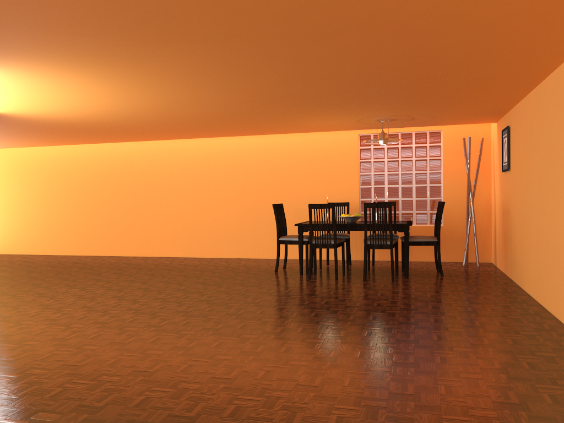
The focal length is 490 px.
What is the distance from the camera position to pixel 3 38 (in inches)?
100

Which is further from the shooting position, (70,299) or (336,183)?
(336,183)

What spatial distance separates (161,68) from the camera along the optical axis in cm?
317

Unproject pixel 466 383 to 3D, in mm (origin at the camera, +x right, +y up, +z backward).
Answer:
(843, -785, -2235)

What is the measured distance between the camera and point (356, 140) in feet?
21.7

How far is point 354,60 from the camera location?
3.06 meters

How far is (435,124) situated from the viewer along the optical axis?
229 inches

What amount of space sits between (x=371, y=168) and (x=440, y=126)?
1033 millimetres

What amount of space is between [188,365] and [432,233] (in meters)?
4.61

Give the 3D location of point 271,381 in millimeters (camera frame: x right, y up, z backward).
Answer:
(-48, -798, -2286)

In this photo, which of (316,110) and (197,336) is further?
(316,110)

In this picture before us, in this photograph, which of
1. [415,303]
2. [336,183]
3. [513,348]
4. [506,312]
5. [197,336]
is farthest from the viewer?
[336,183]

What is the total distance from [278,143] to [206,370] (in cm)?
482

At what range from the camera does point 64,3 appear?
6.90ft

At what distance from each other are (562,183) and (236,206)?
4.64 meters

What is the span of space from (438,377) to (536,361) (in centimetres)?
61

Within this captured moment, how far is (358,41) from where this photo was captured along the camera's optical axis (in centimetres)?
268

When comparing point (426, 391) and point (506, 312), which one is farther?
point (506, 312)

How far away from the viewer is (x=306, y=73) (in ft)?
11.0

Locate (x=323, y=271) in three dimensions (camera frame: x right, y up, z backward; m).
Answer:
(0.49, -0.70, -5.73)

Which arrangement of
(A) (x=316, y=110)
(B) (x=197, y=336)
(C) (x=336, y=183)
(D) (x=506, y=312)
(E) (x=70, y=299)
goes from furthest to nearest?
(C) (x=336, y=183)
(A) (x=316, y=110)
(E) (x=70, y=299)
(D) (x=506, y=312)
(B) (x=197, y=336)

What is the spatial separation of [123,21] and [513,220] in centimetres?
407

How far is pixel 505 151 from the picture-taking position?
5.12m
